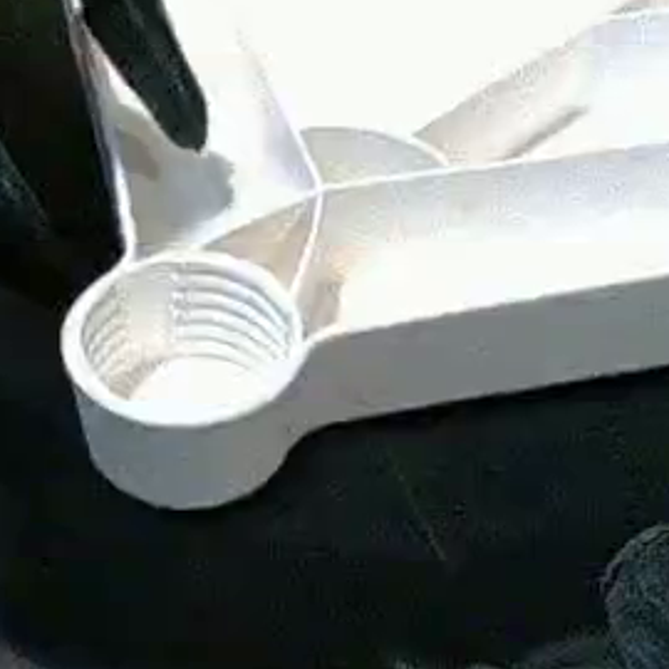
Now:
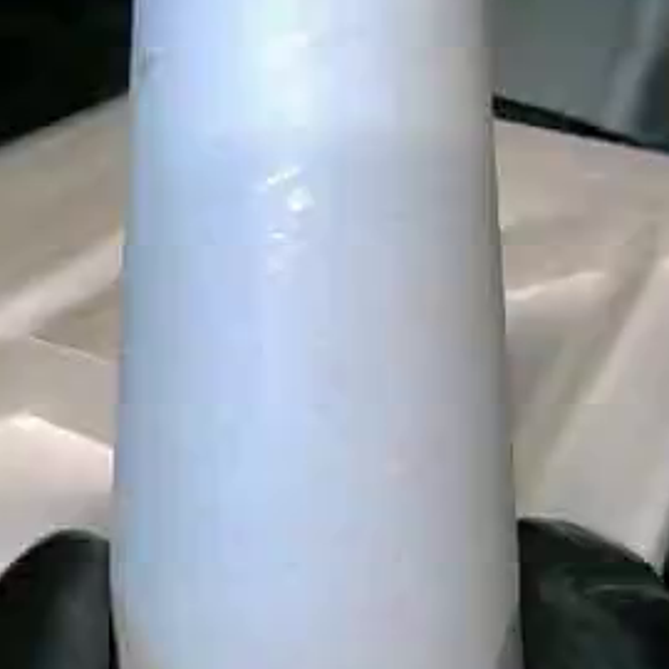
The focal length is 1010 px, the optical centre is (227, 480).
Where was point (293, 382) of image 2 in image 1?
out of view
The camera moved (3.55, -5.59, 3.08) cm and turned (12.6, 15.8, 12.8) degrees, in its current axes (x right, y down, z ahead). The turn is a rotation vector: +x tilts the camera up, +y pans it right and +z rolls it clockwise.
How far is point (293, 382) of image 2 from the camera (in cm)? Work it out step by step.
Same point in image 1: out of view, so can't triangulate
Depth by eye ≈ 8.9 cm
